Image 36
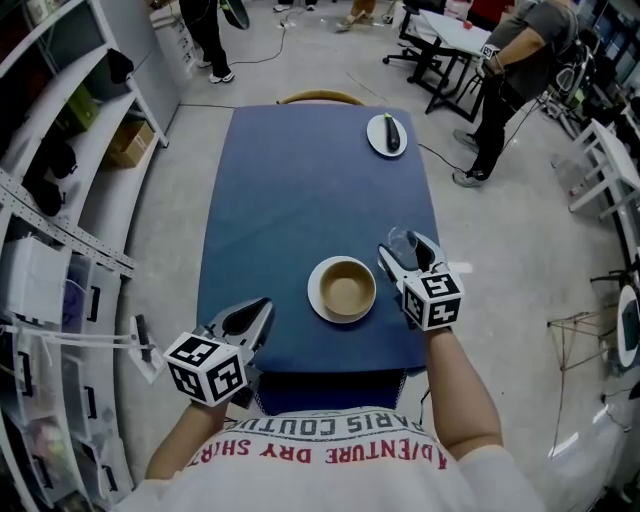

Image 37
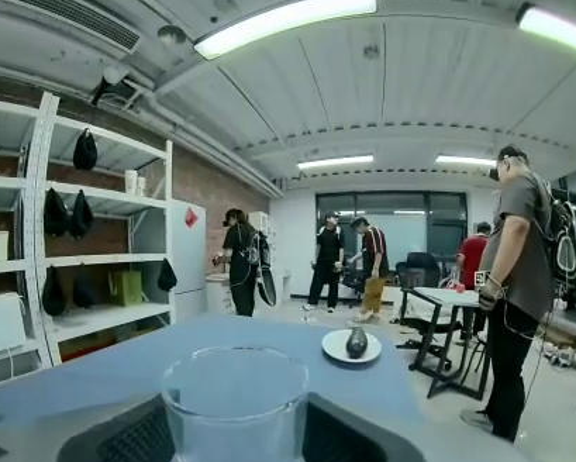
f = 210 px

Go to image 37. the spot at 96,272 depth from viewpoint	1.34 metres
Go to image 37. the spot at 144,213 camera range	1.67 metres
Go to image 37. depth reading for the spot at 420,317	1.66 metres
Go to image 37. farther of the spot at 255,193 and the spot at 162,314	the spot at 255,193
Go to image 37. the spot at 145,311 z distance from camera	1.24 metres
